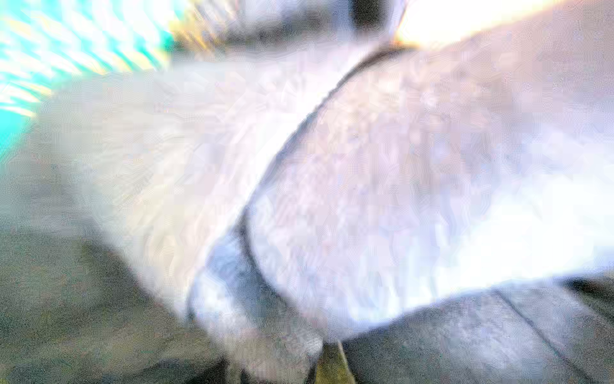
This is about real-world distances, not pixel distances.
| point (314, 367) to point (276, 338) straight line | 1.4 centimetres |
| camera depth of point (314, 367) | 6.0 centimetres |
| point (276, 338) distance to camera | 6.6 centimetres |
